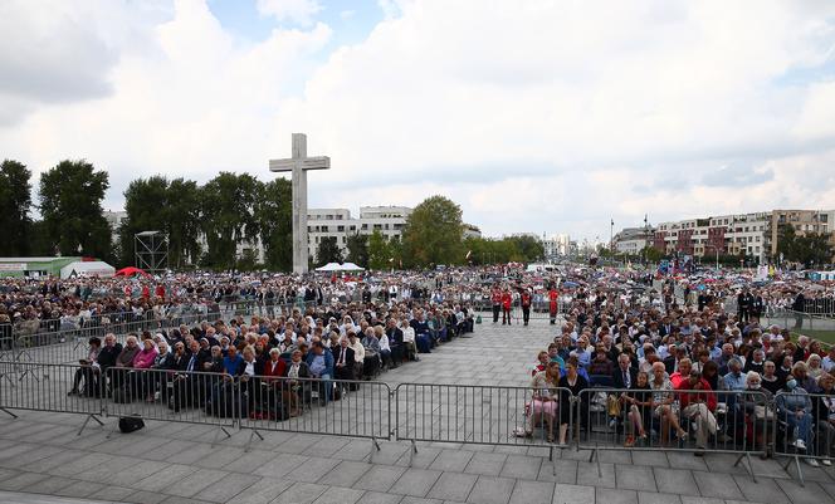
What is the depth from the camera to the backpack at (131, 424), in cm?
870.3
